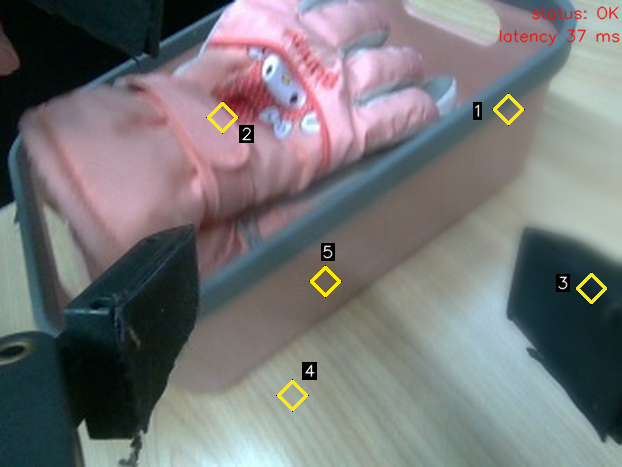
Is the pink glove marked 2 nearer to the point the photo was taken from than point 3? No.
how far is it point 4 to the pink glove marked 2 13.5 cm.
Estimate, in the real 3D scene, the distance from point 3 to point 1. 14.3 cm.
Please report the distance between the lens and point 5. 19.9 cm.
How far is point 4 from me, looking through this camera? 20.9 cm.
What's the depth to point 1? 18.9 cm.
